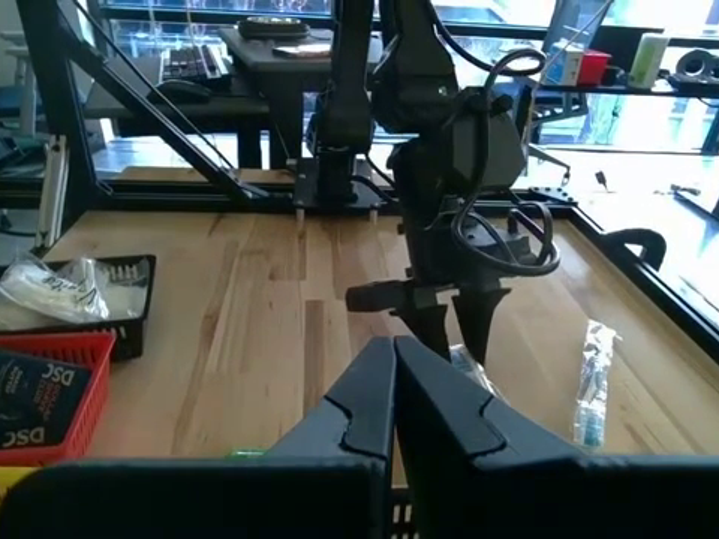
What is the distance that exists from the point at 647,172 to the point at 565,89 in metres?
1.744

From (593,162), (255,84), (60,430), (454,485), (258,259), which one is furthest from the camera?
(593,162)

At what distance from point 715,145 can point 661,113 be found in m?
0.517

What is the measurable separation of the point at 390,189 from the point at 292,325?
0.345 meters

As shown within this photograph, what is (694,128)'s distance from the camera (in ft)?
11.749

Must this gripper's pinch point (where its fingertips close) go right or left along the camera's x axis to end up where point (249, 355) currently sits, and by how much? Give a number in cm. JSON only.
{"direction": "left", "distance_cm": 11.1}

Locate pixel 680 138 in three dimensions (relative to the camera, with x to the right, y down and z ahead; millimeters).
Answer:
(2405, -982, 3619)

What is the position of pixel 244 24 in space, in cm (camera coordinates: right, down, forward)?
(-28.7, -61.2, 119.6)

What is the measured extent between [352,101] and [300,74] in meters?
0.412

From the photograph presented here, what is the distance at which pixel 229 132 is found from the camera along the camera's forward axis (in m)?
1.014

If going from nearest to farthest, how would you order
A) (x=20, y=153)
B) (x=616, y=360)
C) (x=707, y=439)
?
1. (x=707, y=439)
2. (x=616, y=360)
3. (x=20, y=153)

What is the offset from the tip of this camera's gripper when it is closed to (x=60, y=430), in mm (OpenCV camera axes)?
(-207, 88, 205)

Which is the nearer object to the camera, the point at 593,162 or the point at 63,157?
the point at 63,157

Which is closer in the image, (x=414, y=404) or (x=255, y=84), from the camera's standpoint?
(x=414, y=404)

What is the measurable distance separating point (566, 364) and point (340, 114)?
16.15 inches

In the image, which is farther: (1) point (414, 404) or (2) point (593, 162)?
(2) point (593, 162)

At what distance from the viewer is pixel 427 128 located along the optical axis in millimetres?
391

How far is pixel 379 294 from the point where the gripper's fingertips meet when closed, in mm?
279

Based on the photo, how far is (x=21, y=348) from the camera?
36.0cm

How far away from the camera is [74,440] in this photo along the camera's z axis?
300mm

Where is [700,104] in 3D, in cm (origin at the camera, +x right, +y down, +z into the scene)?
(246.6, -119.9, 349.6)

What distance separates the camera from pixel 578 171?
11.419 feet

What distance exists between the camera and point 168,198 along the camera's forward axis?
0.685 m

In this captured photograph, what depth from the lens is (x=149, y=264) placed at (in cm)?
46.5

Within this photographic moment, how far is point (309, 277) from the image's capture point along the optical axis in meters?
0.564

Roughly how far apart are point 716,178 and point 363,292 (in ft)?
13.265

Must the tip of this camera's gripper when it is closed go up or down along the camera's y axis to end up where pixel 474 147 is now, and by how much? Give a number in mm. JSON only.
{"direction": "up", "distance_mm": 108}
